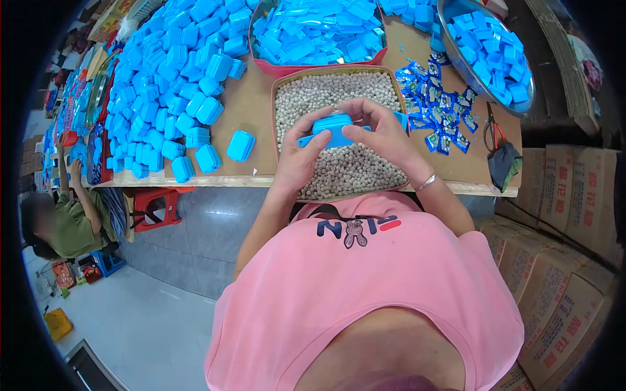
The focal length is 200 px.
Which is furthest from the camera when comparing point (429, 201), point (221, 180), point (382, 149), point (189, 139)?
point (221, 180)

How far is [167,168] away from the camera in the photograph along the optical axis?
0.423 metres

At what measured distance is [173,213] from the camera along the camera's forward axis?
1094 mm

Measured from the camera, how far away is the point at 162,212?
125.3 cm

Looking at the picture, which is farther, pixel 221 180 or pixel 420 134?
pixel 221 180

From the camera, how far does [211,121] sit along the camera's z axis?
0.384m

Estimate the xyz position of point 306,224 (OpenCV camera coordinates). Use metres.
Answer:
(-0.025, 0.036, 0.264)

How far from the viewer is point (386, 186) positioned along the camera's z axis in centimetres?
37.4

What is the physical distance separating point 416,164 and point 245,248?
33.0 centimetres

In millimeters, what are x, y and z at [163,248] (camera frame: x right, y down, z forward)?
(-1428, 450, 1290)

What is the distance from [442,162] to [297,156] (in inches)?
13.05

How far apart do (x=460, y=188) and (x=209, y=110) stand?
2.018 ft

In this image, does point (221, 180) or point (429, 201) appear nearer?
point (429, 201)

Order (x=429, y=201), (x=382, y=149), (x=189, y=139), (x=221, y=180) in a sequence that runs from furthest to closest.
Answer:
(x=221, y=180) > (x=189, y=139) > (x=429, y=201) > (x=382, y=149)

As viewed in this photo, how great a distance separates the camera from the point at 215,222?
1.246 metres

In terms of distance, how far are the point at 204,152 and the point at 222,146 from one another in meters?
0.050

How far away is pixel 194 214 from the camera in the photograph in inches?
48.46

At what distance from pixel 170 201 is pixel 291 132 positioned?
127.6 centimetres

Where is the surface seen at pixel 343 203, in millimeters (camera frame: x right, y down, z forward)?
(29, 10, 340)

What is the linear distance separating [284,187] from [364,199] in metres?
0.134

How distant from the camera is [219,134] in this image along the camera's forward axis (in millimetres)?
411

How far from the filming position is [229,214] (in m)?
1.209
